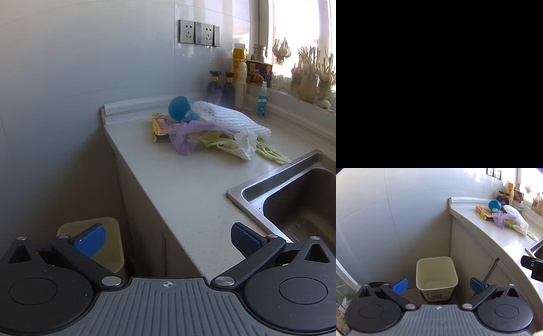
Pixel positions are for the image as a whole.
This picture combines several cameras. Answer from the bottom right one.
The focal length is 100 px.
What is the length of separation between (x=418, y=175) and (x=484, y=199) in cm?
43.9

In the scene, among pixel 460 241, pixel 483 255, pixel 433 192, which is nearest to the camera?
pixel 483 255

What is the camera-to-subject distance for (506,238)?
0.811 ft

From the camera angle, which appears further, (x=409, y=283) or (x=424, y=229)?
(x=409, y=283)

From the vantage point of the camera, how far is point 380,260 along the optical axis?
1.750 feet

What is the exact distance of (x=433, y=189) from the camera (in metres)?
0.392

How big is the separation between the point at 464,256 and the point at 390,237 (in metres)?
0.431

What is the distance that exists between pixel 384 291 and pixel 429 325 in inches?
2.16

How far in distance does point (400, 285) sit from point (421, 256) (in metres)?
0.550

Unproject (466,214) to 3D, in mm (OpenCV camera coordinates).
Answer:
(112, -167, 383)

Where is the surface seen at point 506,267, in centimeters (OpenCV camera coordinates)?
(17.1, 4.0, 19.9)

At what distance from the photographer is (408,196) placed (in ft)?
1.235

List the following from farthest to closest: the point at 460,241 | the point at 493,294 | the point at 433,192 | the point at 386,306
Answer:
the point at 460,241 > the point at 433,192 > the point at 493,294 > the point at 386,306

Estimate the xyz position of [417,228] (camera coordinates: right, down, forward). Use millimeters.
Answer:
(-135, -133, 506)

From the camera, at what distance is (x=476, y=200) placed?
1.624 feet

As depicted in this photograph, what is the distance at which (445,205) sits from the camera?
0.472 metres

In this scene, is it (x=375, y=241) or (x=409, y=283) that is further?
(x=409, y=283)

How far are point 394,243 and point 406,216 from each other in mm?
182

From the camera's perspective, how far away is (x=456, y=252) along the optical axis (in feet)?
1.920

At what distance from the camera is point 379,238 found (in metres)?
0.447

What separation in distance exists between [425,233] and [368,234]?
350 mm

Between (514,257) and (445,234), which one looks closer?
(514,257)

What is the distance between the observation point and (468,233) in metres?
0.396
